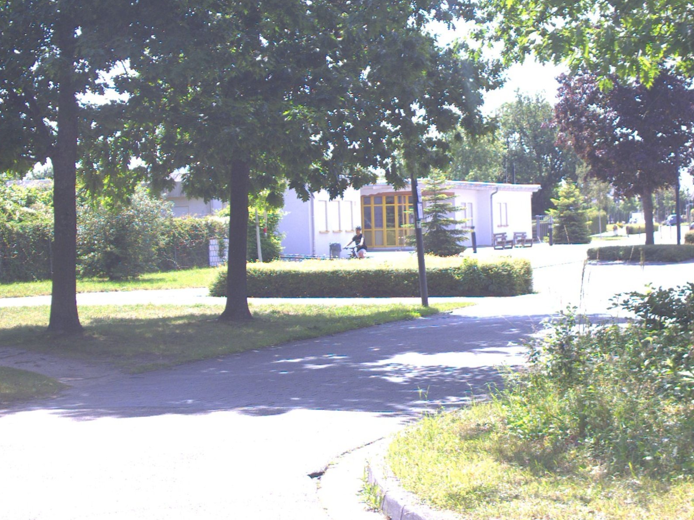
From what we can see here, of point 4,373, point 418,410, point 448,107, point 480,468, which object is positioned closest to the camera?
point 480,468

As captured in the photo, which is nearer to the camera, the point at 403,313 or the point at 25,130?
the point at 25,130

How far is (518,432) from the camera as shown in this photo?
10872 millimetres

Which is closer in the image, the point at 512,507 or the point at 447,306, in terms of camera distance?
the point at 512,507

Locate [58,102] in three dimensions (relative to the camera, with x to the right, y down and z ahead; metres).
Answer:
(-4.20, -2.28, 21.90)

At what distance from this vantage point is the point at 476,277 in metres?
33.3

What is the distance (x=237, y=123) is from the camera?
70.9ft

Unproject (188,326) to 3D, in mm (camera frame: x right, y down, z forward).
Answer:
(-2614, 1084, 24753)

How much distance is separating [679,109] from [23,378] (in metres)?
39.6

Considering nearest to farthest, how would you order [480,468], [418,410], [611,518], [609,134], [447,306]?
[611,518] < [480,468] < [418,410] < [447,306] < [609,134]

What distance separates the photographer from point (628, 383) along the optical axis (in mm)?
11401

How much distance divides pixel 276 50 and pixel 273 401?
897cm

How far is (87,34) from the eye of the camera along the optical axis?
71.6 feet

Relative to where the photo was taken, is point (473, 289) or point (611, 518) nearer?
point (611, 518)

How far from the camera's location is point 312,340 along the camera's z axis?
73.6 ft

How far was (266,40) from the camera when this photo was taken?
23246mm

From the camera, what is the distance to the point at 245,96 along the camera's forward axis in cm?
2259

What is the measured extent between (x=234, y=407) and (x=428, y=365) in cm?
392

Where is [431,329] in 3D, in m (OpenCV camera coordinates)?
(1.33, 1.09, 23.45)

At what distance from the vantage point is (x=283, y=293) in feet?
110

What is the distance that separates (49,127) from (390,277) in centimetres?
1177

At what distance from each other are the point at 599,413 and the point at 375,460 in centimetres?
178

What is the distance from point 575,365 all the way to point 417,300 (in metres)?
19.1
